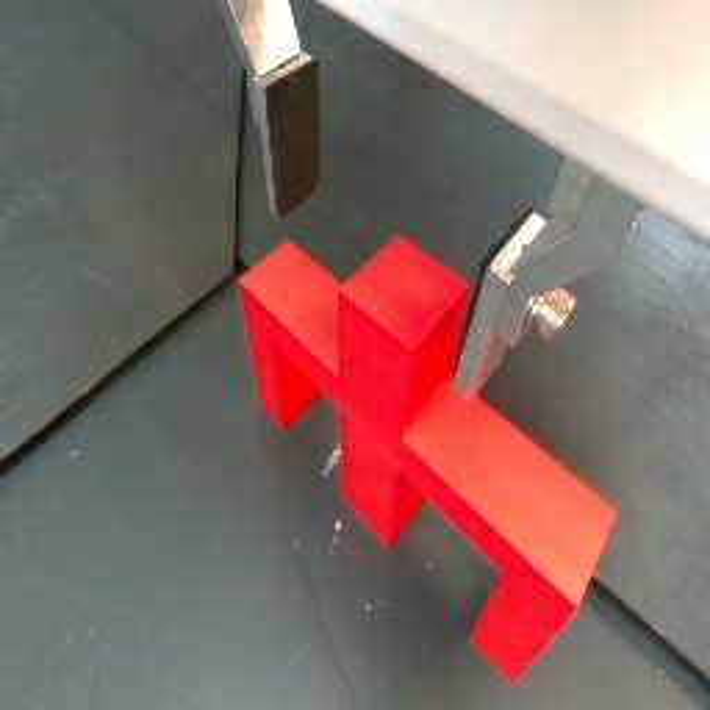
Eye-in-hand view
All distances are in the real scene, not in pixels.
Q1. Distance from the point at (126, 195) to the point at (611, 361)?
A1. 262 mm.

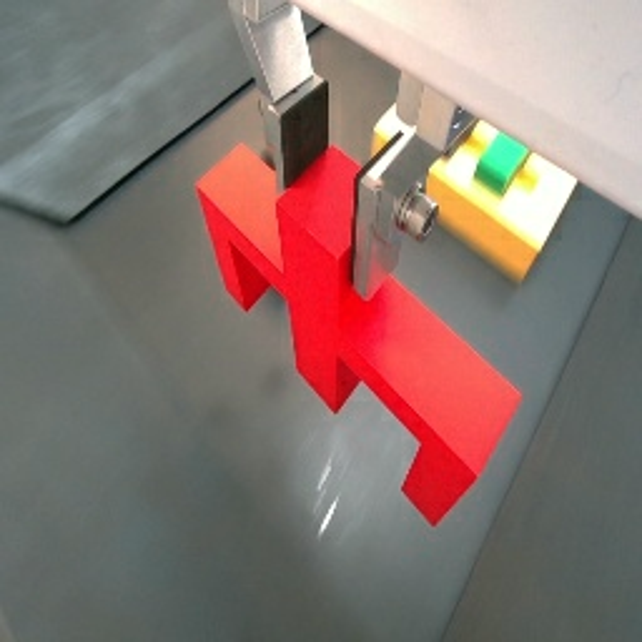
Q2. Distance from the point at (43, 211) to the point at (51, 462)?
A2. 271 mm.

